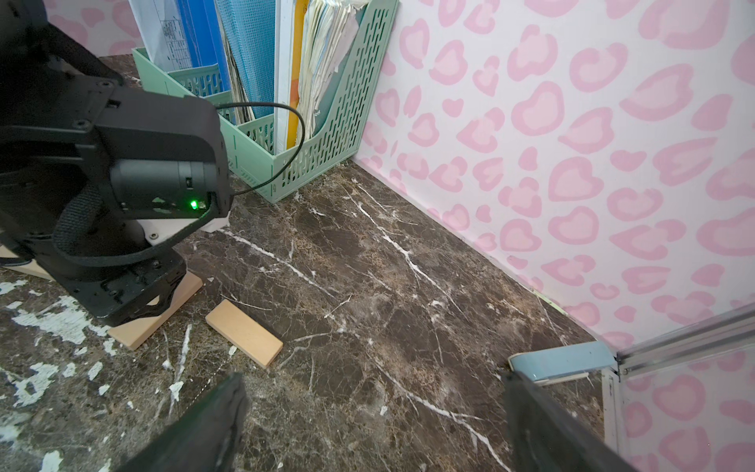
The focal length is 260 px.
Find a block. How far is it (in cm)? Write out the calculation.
Position in the image: (226, 318)
Opposite edges: (213, 309), (275, 356)
Span in pixels = sqrt((275 - 213)**2 + (356 - 309)**2) = 78 px
Real span ~ 9.1 cm
Depth = focal length * real span / span in pixels = 260 * 9.1 / 78 = 30.3 cm
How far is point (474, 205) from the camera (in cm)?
53.6
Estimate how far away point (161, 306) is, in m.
0.245
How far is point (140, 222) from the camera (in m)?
0.196
